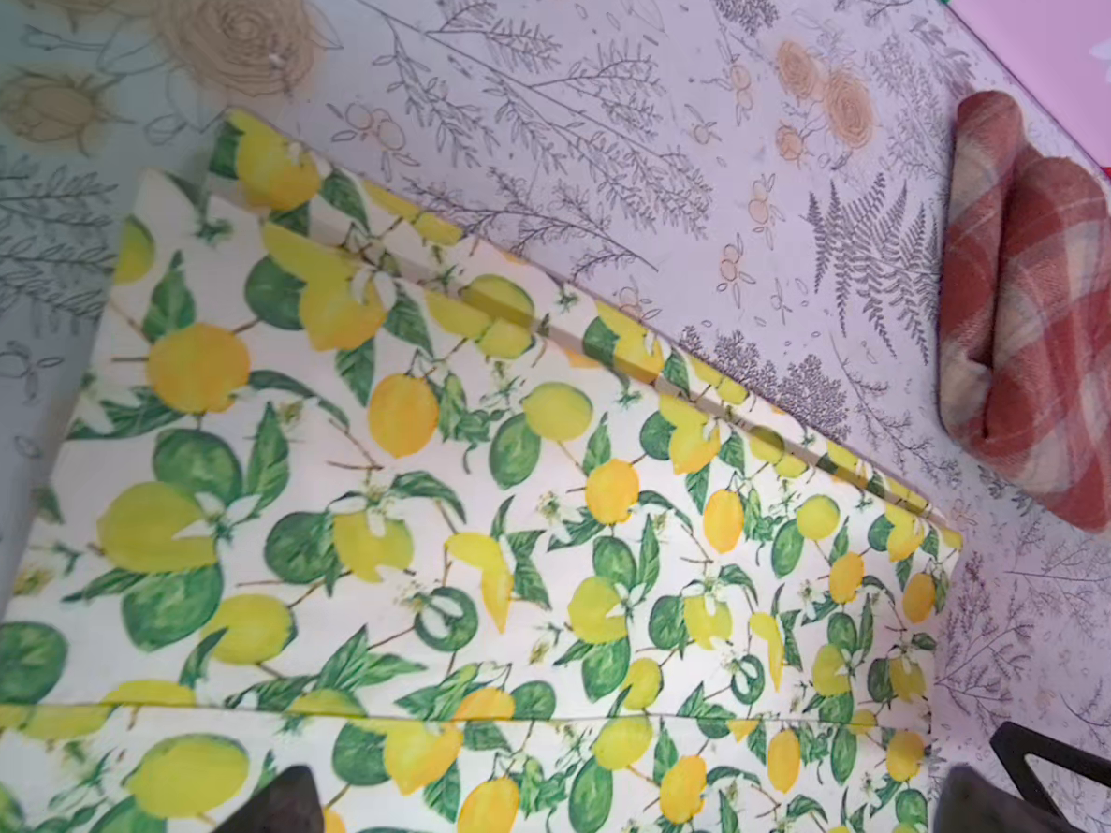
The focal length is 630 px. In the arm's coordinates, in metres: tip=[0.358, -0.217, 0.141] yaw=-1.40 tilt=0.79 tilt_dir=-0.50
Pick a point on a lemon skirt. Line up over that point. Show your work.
Lemon skirt: at (436, 548)
Where the gripper would land: (410, 656)
Gap right in the image ≈ 0.008 m
Gap up in the image ≈ 0.032 m
Image right, in the arm's axes = (cos(yaw), sin(yaw)) = (cos(-1.40), sin(-1.40)) = (0.170, -0.985)
Image up, in the arm's axes = (-sin(yaw), cos(yaw)) = (0.985, 0.170)
Move = gap right * image right + gap up * image up = 0.008 * (0.170, -0.985) + 0.032 * (0.985, 0.170) = (0.033, -0.002) m
New position = tip + move = (0.358, -0.217) + (0.033, -0.002) = (0.391, -0.219) m
Length of the move = sqrt(0.033^2 + (-0.002)^2) = 0.033 m
Already lined up (within 0.02 m)? 0.033 >= 0.02, so no
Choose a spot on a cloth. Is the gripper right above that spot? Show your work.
Cloth: at (1060, 326)
Where the gripper would land: (410, 656)
Gap right in the image ≈ 0.353 m
Gap up in the image ≈ 0.148 m
Image right, in the arm's axes = (cos(yaw), sin(yaw)) = (cos(-1.40), sin(-1.40)) = (0.170, -0.985)
Image up, in the arm's axes = (-sin(yaw), cos(yaw)) = (0.985, 0.170)
Move = gap right * image right + gap up * image up = 0.353 * (0.170, -0.985) + 0.148 * (0.985, 0.170) = (0.206, -0.323) m
New position = tip + move = (0.358, -0.217) + (0.206, -0.323) = (0.564, -0.540) m
Length of the move = sqrt(0.206^2 + (-0.323)^2) = 0.383 m
Lined up (within 0.02 m)? 0.383 >= 0.02, so no
